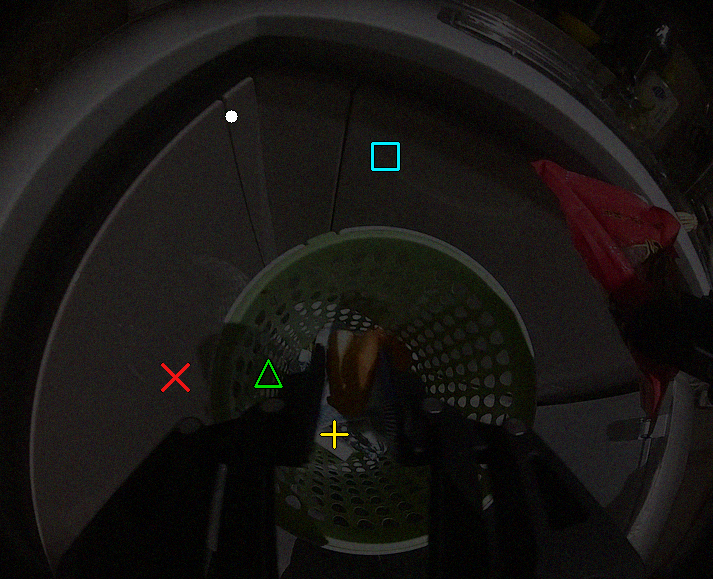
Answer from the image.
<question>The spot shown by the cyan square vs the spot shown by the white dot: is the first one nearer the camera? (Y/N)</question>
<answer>N</answer>
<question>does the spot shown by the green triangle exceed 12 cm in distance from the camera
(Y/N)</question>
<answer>Y</answer>
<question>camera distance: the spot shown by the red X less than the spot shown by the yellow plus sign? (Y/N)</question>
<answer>Y</answer>
